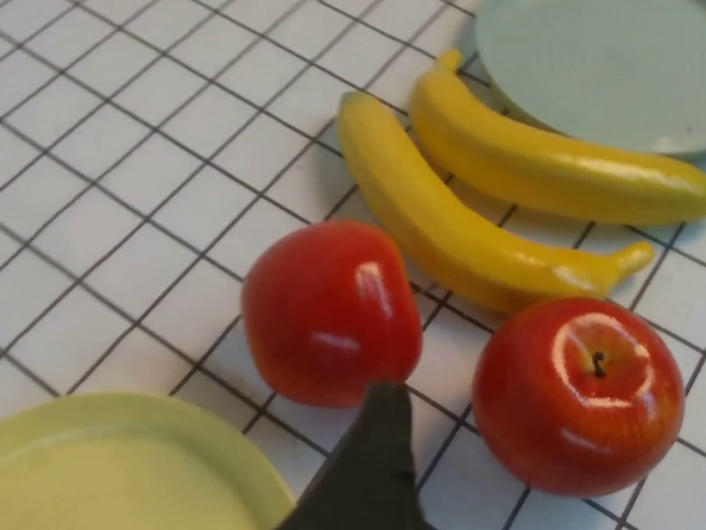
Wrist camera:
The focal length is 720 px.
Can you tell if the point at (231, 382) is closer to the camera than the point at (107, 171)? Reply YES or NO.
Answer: YES
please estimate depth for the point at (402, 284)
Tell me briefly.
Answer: Maybe 29.2 centimetres.
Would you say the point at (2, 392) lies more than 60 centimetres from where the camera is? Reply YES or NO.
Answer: NO
